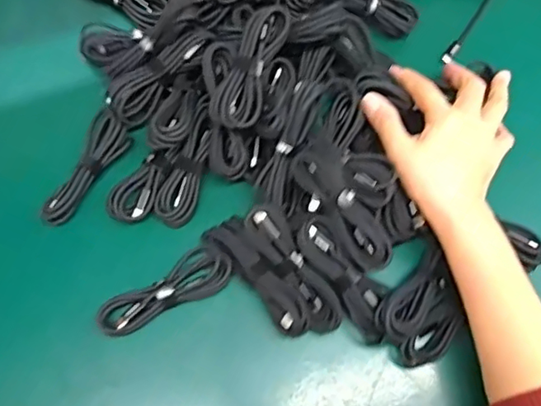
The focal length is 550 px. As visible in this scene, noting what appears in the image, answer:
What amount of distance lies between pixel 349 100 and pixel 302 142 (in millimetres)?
58

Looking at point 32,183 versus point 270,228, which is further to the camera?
point 32,183

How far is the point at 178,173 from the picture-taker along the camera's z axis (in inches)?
18.92

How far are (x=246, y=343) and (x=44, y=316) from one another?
6.97 inches

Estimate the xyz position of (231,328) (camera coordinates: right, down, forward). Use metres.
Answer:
(-0.033, 0.104, 0.464)

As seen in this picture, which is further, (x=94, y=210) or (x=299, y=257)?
(x=94, y=210)

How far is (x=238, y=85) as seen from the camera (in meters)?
0.45

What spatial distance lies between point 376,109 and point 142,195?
0.21 m

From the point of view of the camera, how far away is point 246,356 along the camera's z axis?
458 mm

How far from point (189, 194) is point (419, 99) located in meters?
0.21

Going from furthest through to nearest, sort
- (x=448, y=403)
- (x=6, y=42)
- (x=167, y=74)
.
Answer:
1. (x=6, y=42)
2. (x=167, y=74)
3. (x=448, y=403)

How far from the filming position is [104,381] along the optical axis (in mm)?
459

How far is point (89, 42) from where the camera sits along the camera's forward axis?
52.0 centimetres

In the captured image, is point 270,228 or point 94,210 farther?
point 94,210

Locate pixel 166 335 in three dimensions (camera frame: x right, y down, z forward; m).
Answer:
(-0.088, 0.111, 0.465)

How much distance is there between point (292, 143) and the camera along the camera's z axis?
0.45 metres

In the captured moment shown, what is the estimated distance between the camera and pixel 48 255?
19.10 inches

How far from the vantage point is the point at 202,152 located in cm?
48.0

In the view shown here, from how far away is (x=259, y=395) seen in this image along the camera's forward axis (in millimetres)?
449

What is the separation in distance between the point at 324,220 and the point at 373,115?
10.1 cm

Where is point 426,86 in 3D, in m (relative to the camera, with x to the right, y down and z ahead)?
(0.133, -0.099, 0.476)

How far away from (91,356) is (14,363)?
6.5 cm

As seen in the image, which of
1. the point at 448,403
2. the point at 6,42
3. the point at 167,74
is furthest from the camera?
the point at 6,42
